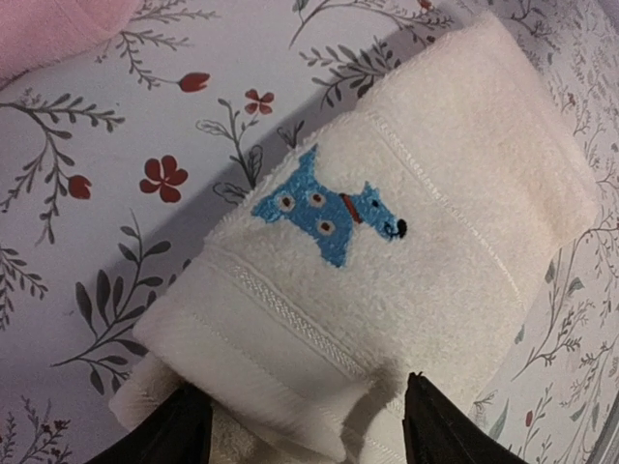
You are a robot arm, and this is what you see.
(1) Is the point at (591, 223) nearer than 0.06 m to the camera or not? (Y/N)
Solution: N
(2) Quick check: how far is the point at (46, 94) from the point at (294, 275), in m?
Solution: 0.117 m
(3) What's the straight distance from the point at (140, 33) over to the point at (591, 223), in m?
Solution: 0.238 m
(4) Find the distance between the point at (303, 119) and the camera. Use m.
Solution: 0.123 m
(5) Between the point at (390, 314) and the point at (444, 401), which is nearer the lens?
Solution: the point at (444, 401)
(6) How far does the point at (140, 33) lie from the point of view of this shot, in m?
Solution: 0.107 m
(7) If I'm looking through this camera, how far away is the point at (46, 94), in m?
Solution: 0.093 m
(8) i need the depth for the point at (294, 275)
Use m.
Solution: 0.087 m
